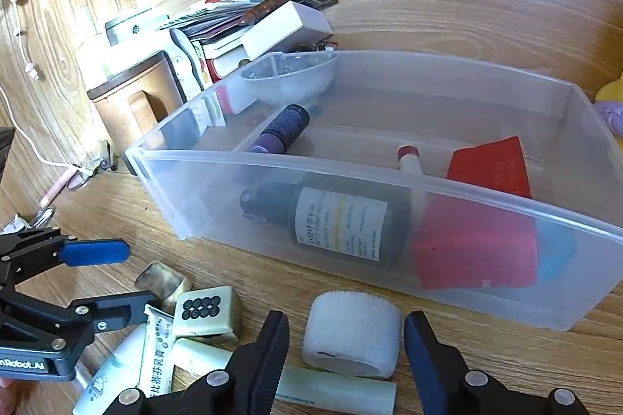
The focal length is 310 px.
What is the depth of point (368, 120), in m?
0.248
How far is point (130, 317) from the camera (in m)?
0.130
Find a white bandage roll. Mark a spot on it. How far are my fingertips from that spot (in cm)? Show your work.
Where the fingertips would meet: at (347, 329), depth ≈ 12.9 cm
White bandage roll: at (353, 330), depth ≈ 10.4 cm
Ahead = object depth - fingertip depth = 10.4 - 12.9 = -2.5 cm
Right of the fingertips ≈ 0.2 cm
Down from the fingertips ≈ -0.6 cm
Distance = √(ahead² + right² + down²) = √((-2.5)² + 0.2² + (-0.6)²) = 2.6 cm
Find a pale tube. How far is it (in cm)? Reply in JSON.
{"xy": [356, 395], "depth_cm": 10.8}
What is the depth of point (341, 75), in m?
0.224
